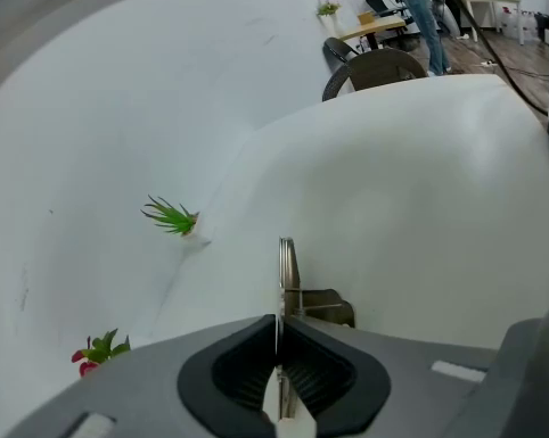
**how about the spot at pixel (346, 279), is it farther than 8 cm from the camera**
Yes.

**Please report the distance between the lens and the white table at (428, 207). [cm]**
12.8 cm.

**Of the two, the spot at pixel (298, 188) and the spot at pixel (384, 323), which is closest to the camera?**
The spot at pixel (384, 323).

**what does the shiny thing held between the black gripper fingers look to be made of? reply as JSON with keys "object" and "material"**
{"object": "shiny item between the gripper fingers", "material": "metal"}

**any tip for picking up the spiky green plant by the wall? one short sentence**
Grip it low around its base rather than by the leaves, so they don't bend or pull out.

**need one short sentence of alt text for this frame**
A black gripper holds a shiny metal item over a white table, with small plants by the wall and an office in the background.

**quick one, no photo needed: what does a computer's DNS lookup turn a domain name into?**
an IP address

**Estimate the distance between the camera and the spot at pixel (385, 172). [cm]**
17.6 cm.

